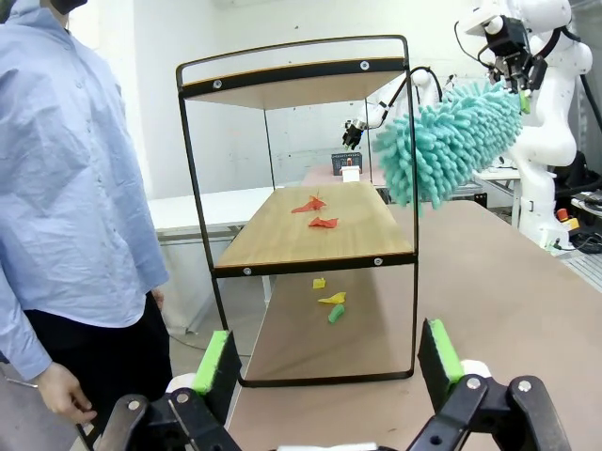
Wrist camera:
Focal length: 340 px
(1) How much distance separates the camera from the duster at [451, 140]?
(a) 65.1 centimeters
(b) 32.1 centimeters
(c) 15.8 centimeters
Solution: (b)
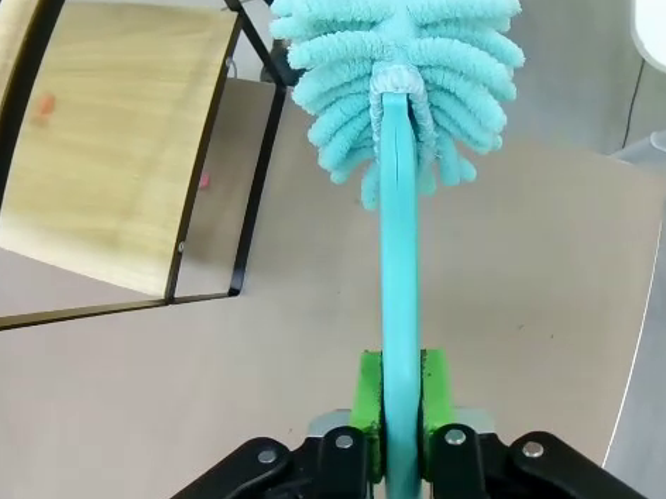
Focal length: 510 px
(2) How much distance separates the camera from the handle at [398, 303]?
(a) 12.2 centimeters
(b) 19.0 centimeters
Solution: (a)
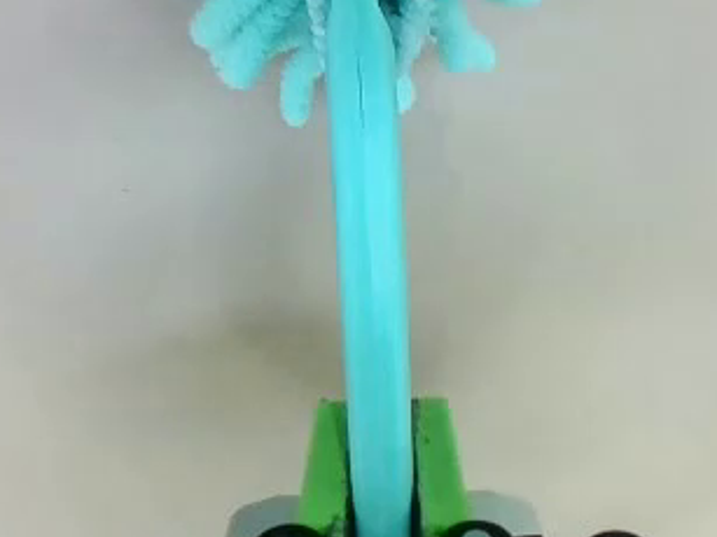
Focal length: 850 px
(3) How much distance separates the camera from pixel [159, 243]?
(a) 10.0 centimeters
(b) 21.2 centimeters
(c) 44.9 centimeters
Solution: (b)
